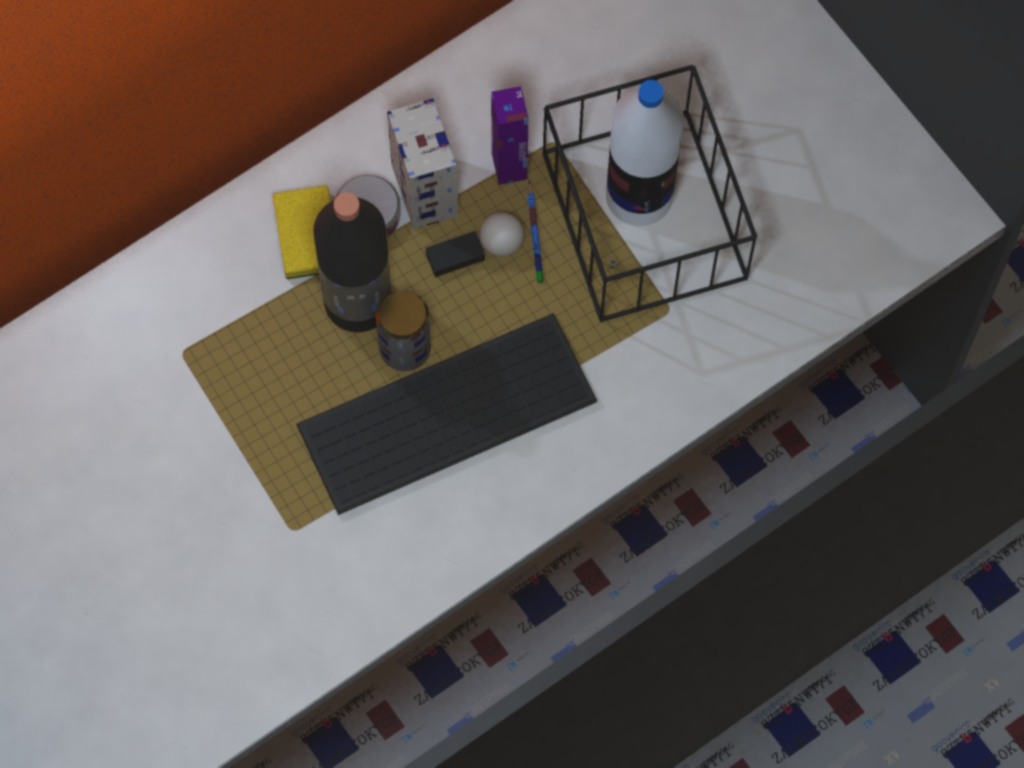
Operator: Estimate the camera's range to the pen at pixel (535, 235).
Robot: about 12.5 feet
Operator: Please give distance of the ball at pixel (501, 234) from the block at pixel (455, 254).
Robot: about 0.2 feet
Operator: Range to point (671, 717)?
Robot: about 12.9 feet
Operator: What's the depth to the block at pixel (455, 254)?
Robot: about 12.4 feet
